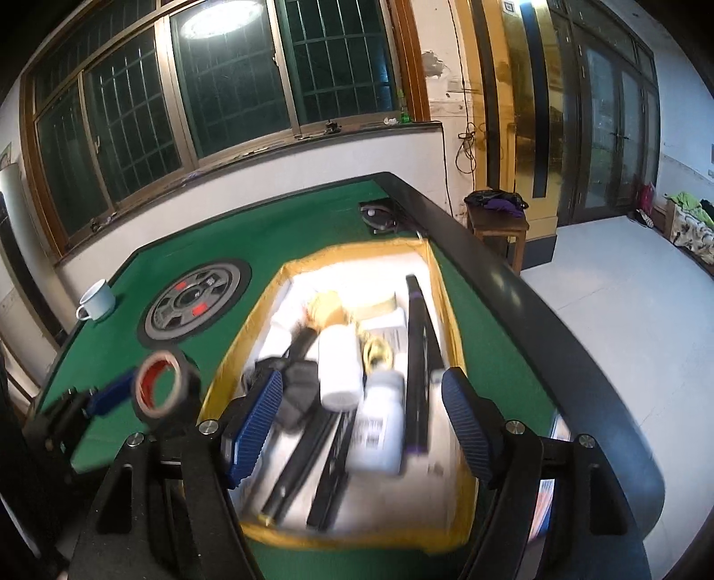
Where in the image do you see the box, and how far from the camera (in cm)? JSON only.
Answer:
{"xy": [450, 312], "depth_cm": 20.1}

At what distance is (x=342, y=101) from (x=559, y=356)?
1.636 meters

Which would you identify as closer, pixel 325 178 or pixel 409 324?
pixel 409 324

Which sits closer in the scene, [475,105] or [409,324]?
[409,324]

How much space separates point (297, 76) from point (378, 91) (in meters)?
0.477

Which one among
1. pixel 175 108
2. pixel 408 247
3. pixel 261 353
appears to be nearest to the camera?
pixel 261 353

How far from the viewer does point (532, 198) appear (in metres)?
1.227

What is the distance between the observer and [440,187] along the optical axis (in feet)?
4.865

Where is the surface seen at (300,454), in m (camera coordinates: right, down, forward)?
(-0.040, 0.107, 0.168)

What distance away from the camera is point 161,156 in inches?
45.79

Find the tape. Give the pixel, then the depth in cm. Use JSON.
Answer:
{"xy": [163, 386], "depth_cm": 25.1}

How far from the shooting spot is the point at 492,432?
71 millimetres

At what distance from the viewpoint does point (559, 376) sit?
18.2 centimetres

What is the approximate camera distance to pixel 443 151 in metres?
1.351

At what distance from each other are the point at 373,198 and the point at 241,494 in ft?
1.931

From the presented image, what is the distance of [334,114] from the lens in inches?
51.35

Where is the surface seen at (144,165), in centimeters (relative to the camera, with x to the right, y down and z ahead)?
(-133.5, -85.2, 115.5)

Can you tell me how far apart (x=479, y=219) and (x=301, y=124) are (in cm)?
103.1

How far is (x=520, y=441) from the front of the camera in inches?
2.55
